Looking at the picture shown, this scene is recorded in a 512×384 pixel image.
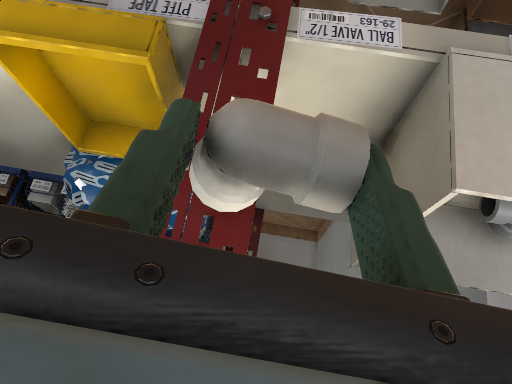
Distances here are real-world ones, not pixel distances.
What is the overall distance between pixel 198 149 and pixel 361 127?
0.224ft

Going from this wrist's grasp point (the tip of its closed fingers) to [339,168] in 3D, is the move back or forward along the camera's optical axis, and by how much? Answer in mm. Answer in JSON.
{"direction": "back", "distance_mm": 22}

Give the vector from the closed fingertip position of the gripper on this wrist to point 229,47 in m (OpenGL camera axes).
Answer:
(-0.025, 0.076, -0.097)

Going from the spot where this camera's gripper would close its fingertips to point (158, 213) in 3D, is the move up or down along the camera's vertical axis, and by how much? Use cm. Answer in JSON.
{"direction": "down", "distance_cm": 2.5}

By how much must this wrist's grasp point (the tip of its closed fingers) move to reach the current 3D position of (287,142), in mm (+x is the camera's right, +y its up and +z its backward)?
(3, -3, 23)

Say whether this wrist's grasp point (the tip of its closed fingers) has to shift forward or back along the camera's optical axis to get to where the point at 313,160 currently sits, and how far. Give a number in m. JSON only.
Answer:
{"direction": "back", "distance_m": 0.021}

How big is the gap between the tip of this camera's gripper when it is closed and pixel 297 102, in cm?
18.1

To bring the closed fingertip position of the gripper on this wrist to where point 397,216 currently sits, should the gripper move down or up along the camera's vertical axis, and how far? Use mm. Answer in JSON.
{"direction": "down", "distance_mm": 27}

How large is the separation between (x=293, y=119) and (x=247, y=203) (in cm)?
4.9

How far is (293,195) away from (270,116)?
33mm

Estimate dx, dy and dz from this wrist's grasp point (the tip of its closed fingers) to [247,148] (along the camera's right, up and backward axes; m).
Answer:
(-0.011, -0.005, 0.024)

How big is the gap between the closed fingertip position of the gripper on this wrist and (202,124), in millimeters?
88

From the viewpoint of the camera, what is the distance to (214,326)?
2.16 inches

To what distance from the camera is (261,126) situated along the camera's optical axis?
5.01 inches

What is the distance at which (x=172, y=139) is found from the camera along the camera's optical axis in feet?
0.379

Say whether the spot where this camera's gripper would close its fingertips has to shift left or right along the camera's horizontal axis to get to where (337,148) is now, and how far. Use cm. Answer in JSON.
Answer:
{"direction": "right", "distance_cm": 2.0}

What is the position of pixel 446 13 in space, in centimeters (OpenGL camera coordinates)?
(41.7, 39.0, -81.6)

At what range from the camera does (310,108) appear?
326 millimetres

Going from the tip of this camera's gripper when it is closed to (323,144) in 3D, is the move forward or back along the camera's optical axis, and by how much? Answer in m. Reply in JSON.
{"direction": "back", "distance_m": 0.022}

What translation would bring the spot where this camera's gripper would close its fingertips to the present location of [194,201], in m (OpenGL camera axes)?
(-0.042, -0.025, -0.057)
